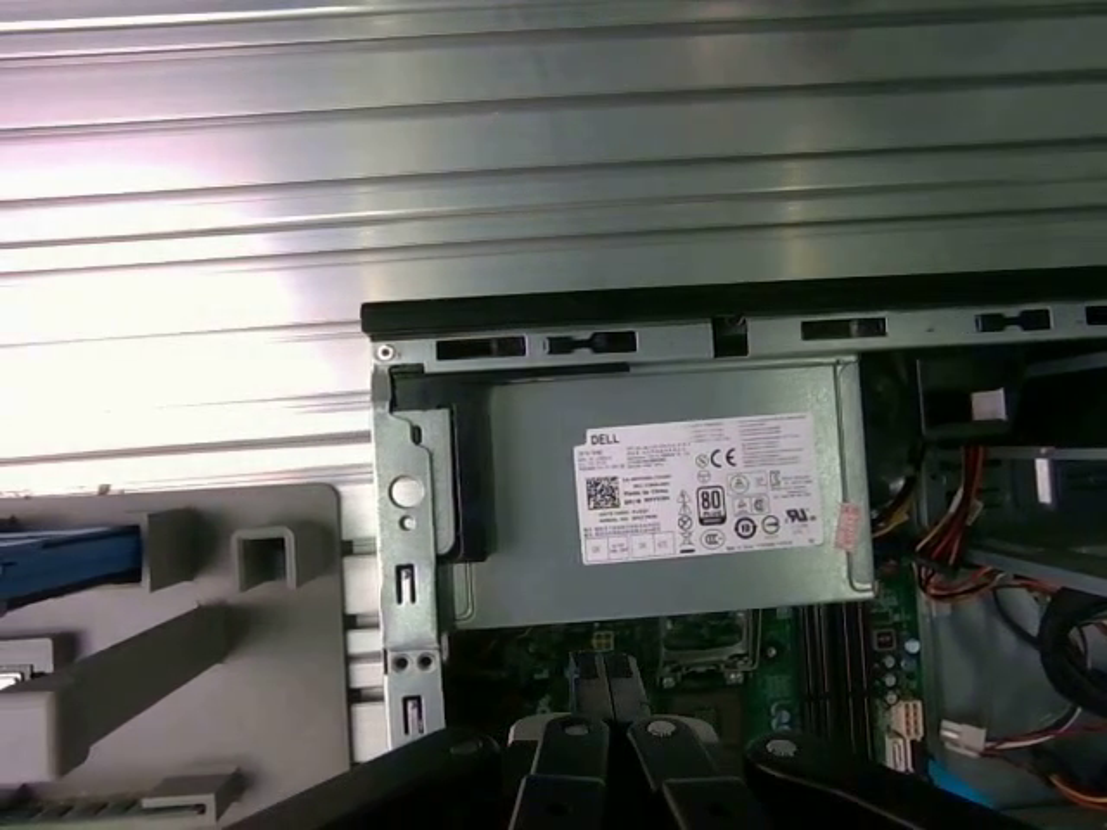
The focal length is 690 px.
How wide does the hand have to open to take the power-supply box? In cm, please. Digits only. 7.8
What's the as-the-crow-flies distance from the power-supply box @ (692, 493) to the blue rail @ (70, 561)? In cm, please. Digits only. 25.4
Which would the camera see as farther away: the power-supply box or the blue rail? blue rail
